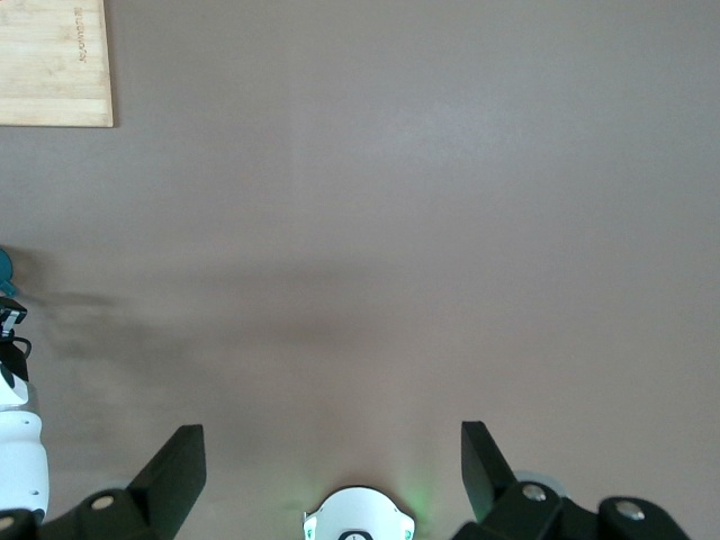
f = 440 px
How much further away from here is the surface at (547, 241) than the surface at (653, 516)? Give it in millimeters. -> Looks like 554mm.
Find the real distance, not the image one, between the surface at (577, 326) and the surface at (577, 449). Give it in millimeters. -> ~213mm
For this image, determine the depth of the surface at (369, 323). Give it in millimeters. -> The surface at (369, 323) sits about 679mm away.
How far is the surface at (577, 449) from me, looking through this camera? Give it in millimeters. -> 712mm.
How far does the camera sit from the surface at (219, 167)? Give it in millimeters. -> 637mm from the camera.
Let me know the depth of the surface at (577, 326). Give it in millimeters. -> About 671mm.
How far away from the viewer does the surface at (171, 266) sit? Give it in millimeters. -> It's 668mm away.
